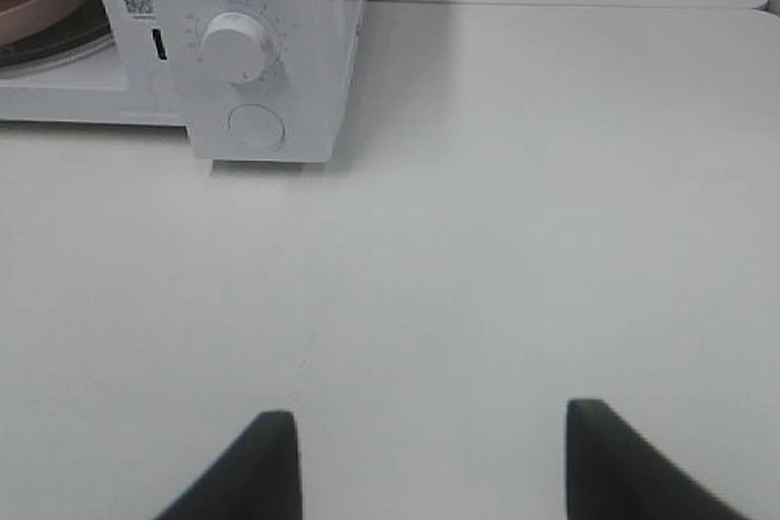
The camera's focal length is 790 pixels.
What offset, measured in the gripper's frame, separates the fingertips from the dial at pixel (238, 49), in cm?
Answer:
left: 9.6 centimeters, up: 2.1 centimeters, forward: 35.3 centimeters
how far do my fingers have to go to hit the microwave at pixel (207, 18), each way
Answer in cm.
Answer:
left: 11.4 centimeters, up: 3.7 centimeters, forward: 36.3 centimeters
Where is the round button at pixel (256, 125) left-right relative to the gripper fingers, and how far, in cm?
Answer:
left: 9.8 centimeters
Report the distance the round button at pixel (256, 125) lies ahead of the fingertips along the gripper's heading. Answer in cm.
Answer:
39.6 centimeters
